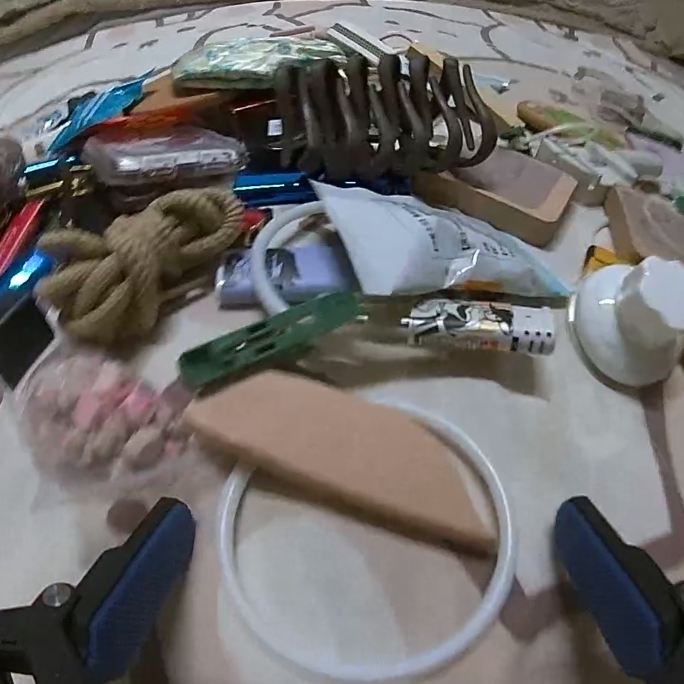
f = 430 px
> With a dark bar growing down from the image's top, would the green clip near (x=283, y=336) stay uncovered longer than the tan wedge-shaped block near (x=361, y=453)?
No.
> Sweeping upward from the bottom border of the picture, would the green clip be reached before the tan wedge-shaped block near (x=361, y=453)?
No.
